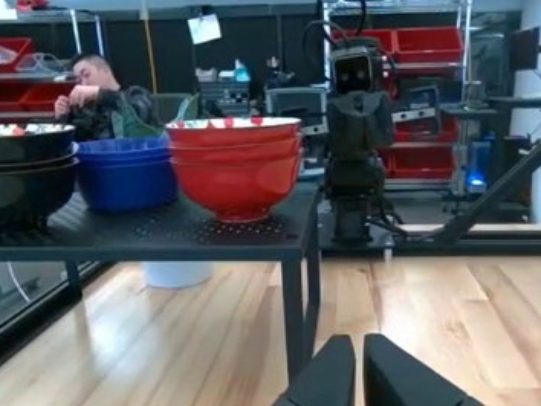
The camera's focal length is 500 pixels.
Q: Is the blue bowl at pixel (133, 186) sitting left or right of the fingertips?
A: Left.
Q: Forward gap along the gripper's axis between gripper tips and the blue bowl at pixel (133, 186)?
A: Approx. 38.0 cm.
